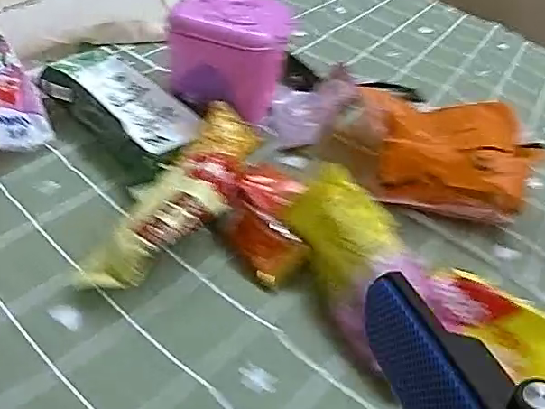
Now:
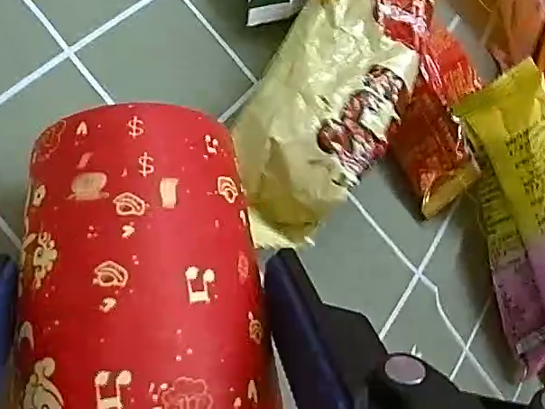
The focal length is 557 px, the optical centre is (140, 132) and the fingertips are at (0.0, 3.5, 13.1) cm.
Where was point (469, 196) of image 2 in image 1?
[308, 268]
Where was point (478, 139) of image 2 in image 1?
[296, 226]
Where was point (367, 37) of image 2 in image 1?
[180, 182]
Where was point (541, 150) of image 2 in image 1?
[345, 217]
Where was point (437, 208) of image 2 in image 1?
[282, 280]
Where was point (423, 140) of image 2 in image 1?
[249, 236]
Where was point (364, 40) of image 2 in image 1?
[177, 183]
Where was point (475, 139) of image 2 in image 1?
[294, 227]
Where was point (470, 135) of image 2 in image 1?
[290, 226]
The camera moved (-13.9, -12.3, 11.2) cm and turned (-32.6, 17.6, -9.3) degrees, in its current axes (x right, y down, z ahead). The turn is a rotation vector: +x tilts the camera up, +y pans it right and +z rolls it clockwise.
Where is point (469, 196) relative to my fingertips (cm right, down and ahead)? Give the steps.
Same point in image 1: (308, 268)
Lens distortion: too large to triangulate
Depth ≈ 21.5 cm
Right of the camera ≈ 14.6 cm
Down from the camera ≈ 2.8 cm
From the fingertips = (right, down, depth) − fingertips = (14.6, 2.8, 21.5) − (0.0, 3.5, 13.1) = (14.6, -0.7, 8.4) cm
Between the fingers? no
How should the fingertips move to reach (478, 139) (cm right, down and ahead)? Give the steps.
Same point in image 1: (296, 226)
Lens distortion: too large to triangulate
Depth ≈ 19.4 cm
Right of the camera ≈ 13.6 cm
Down from the camera ≈ 0.3 cm
From the fingertips = (right, down, depth) − fingertips = (13.6, 0.3, 19.4) − (0.0, 3.5, 13.1) = (13.6, -3.2, 6.3) cm
Between the fingers? no
